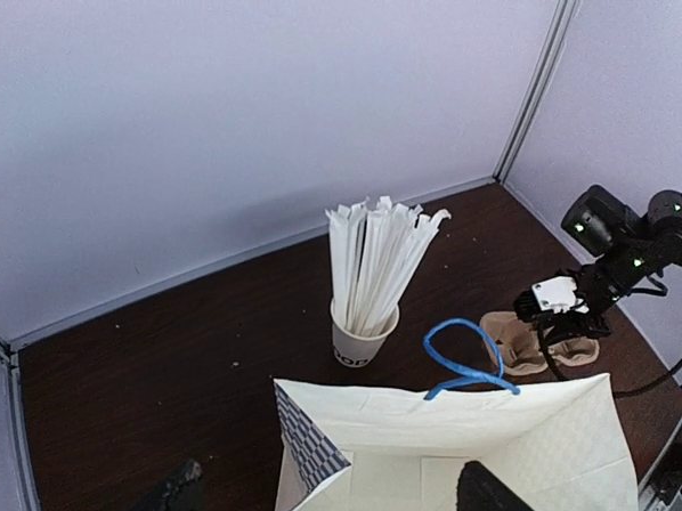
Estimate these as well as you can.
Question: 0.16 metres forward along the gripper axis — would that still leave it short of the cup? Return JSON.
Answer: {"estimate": true}

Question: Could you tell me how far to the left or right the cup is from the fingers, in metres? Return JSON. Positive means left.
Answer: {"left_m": -0.031}

